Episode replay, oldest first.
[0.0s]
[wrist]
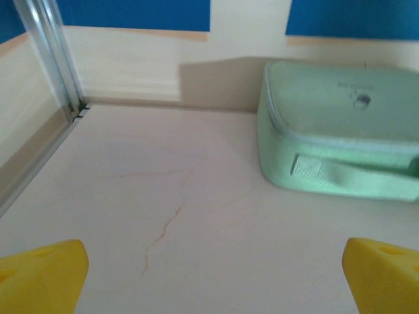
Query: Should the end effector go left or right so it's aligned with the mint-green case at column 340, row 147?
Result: It's right for the mint-green case at column 340, row 147.
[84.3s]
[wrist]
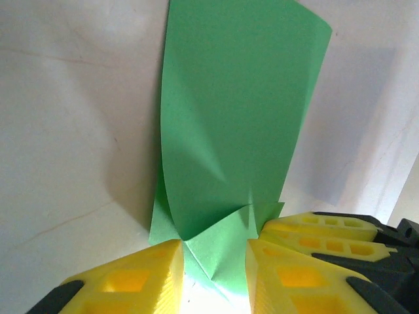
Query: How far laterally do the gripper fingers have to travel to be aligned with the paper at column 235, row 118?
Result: 0.9 centimetres right, approximately.
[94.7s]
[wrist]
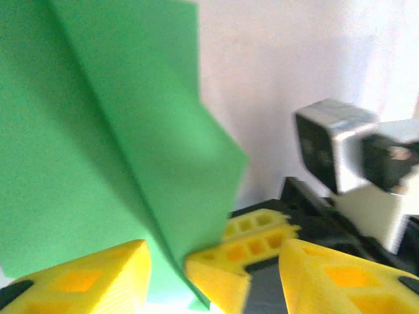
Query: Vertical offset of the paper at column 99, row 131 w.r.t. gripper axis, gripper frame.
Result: Looks like 3.5 centimetres up.
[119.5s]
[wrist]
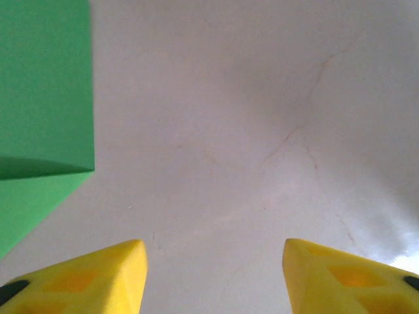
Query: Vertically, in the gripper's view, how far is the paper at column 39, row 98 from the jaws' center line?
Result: 3.7 centimetres up.
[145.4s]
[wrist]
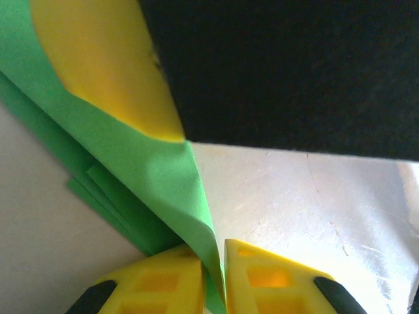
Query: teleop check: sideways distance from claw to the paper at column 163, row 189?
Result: 1.6 centimetres left, approximately.
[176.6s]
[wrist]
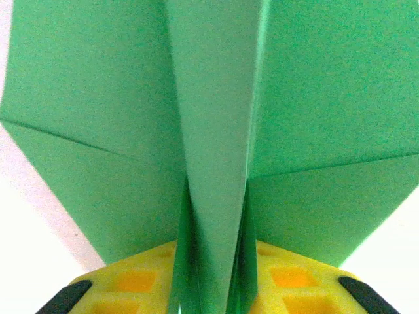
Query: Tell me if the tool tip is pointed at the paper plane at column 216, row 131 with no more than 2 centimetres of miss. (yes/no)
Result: No
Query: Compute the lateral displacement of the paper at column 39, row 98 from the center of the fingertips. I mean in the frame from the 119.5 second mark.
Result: 10.4 centimetres left to line up with the paper at column 39, row 98.
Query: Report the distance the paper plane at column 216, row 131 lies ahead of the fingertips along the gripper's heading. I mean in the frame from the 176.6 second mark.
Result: 1.0 centimetres ahead.
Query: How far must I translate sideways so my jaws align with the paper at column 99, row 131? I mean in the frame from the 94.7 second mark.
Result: Should be 4.8 centimetres left.
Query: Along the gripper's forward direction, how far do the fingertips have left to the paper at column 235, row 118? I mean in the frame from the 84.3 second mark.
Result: It's 3.8 centimetres.
